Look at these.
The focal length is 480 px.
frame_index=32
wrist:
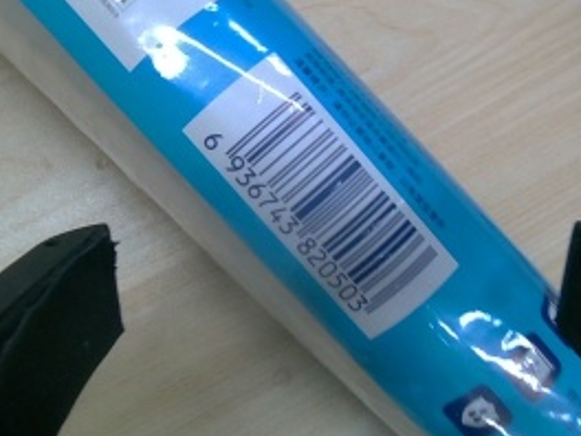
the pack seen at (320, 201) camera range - 9.6 centimetres.
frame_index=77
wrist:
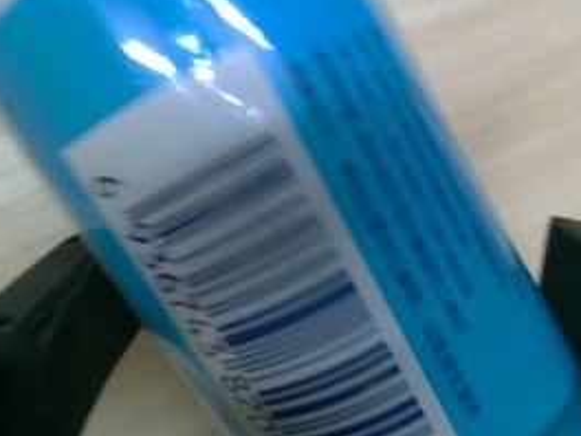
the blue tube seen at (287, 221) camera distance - 5.6 centimetres.
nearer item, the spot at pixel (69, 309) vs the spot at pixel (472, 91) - The spot at pixel (69, 309).
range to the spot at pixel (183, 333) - 6.2 centimetres.
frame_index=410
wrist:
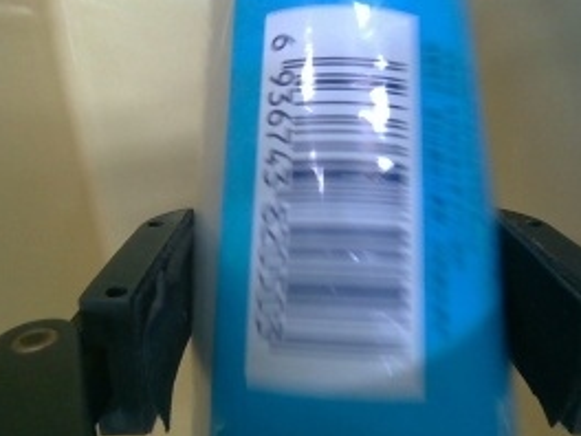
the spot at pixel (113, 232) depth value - 21.8 centimetres.
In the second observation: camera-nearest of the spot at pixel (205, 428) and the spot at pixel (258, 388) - The spot at pixel (258, 388).
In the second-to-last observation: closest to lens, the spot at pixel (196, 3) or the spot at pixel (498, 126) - The spot at pixel (196, 3).
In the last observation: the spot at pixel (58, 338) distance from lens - 6.6 centimetres.
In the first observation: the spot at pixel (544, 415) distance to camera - 10.4 centimetres.
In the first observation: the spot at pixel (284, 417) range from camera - 14.5 centimetres.
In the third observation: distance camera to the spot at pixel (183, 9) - 19.0 centimetres.
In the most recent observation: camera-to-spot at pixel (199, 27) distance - 19.3 centimetres.
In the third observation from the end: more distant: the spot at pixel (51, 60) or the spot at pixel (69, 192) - The spot at pixel (69, 192).
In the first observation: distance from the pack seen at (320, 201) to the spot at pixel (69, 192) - 7.9 centimetres.
